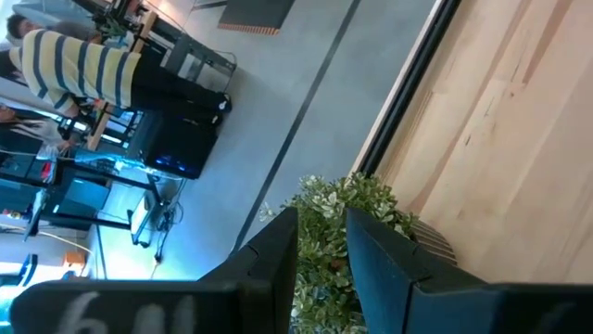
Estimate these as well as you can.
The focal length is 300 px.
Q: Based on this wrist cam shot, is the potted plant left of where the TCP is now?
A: no
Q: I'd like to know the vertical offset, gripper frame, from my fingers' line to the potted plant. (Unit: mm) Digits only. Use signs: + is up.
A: -112
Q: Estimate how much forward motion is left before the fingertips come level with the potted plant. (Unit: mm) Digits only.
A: 76
